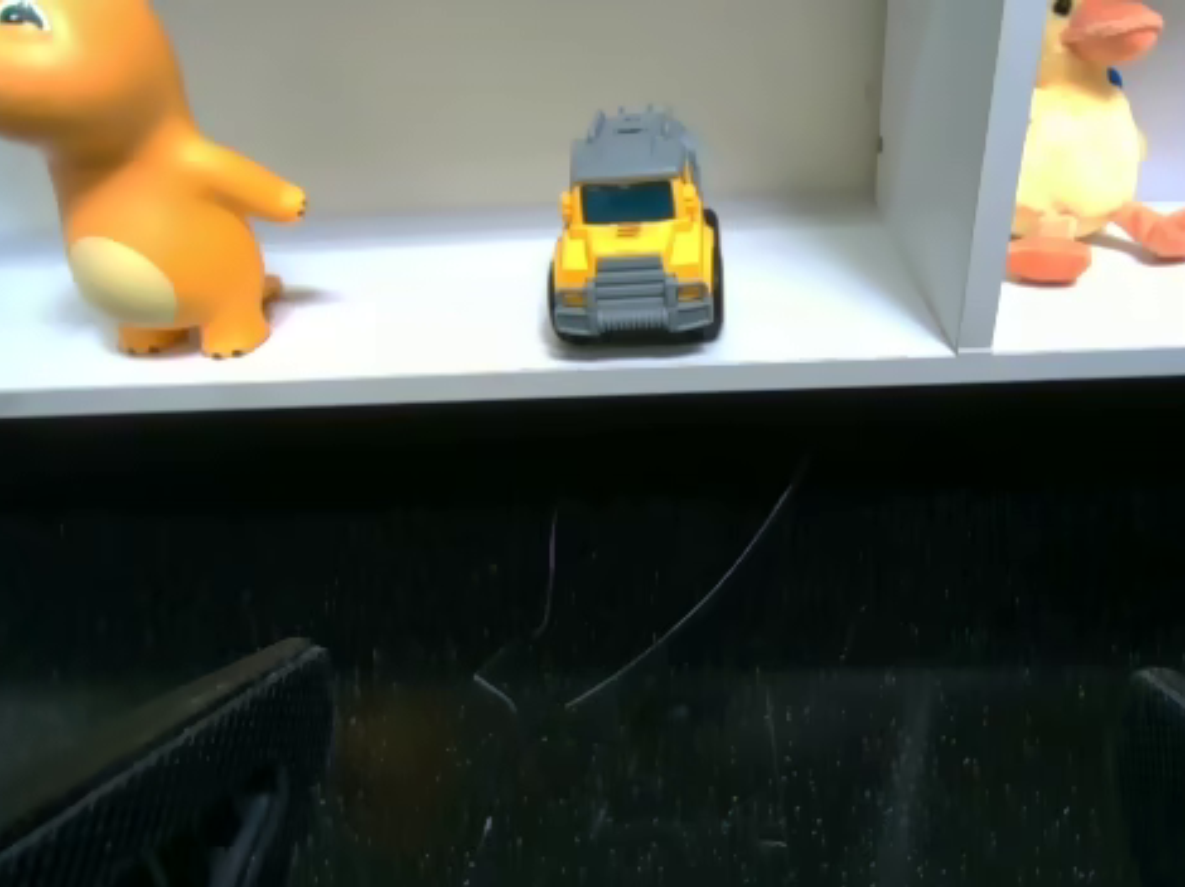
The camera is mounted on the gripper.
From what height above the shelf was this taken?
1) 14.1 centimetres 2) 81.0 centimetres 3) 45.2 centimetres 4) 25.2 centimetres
1)
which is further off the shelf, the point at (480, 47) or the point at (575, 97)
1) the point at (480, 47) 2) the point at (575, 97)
1)
